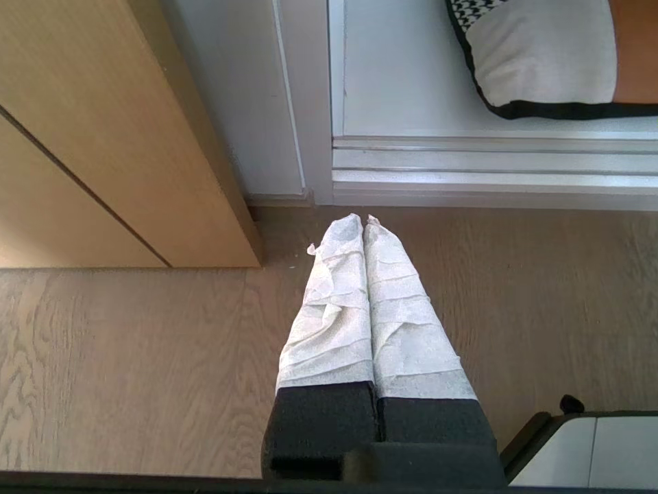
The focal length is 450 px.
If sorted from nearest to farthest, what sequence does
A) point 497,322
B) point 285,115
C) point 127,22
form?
point 127,22, point 285,115, point 497,322

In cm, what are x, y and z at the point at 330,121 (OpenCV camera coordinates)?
(0.1, -16.5, 59.1)

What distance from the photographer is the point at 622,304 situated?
0.740m

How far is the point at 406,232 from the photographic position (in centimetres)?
79.2

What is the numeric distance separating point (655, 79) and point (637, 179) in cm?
15.3

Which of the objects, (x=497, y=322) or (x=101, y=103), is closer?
(x=101, y=103)

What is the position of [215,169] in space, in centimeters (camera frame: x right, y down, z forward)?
(-12.0, -8.1, 47.0)

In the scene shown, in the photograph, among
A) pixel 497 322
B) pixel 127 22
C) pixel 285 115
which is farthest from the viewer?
pixel 497 322

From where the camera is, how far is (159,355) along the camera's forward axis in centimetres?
71.1

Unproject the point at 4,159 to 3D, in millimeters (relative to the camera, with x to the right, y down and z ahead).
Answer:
(-329, -89, 441)

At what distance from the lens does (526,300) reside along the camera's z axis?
74.5 cm

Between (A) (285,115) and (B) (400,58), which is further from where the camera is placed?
(B) (400,58)

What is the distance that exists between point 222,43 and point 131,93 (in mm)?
132

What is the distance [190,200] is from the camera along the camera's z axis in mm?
524

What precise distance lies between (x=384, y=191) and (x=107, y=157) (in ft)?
1.514

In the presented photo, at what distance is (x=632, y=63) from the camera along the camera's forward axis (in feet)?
2.260

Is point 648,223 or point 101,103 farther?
point 648,223

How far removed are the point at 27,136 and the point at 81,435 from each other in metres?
0.491

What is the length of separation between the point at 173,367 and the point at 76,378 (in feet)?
0.526

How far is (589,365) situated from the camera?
705 millimetres

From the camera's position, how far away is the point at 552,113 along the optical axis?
709 mm

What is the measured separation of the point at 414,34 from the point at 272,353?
2.119ft

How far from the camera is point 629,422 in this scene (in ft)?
1.435
